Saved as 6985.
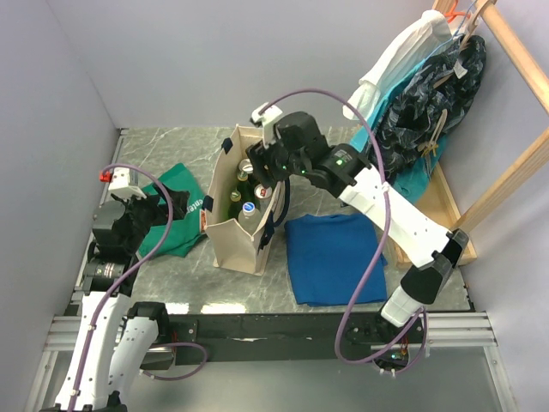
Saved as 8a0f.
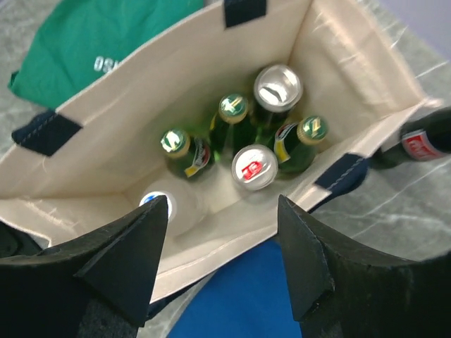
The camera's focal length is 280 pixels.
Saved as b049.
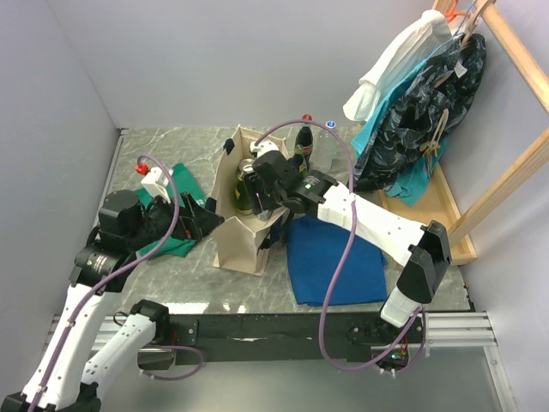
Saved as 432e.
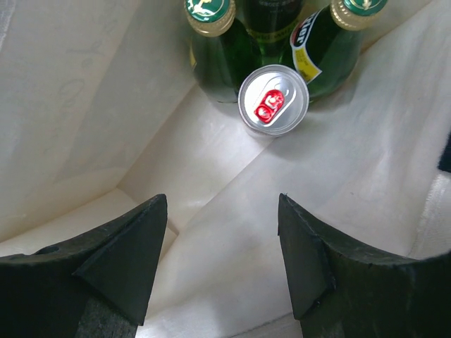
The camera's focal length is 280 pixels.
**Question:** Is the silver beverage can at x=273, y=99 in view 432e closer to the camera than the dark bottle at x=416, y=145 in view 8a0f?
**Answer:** Yes

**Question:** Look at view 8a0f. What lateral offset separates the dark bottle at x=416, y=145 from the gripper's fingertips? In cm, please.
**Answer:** right 22.7

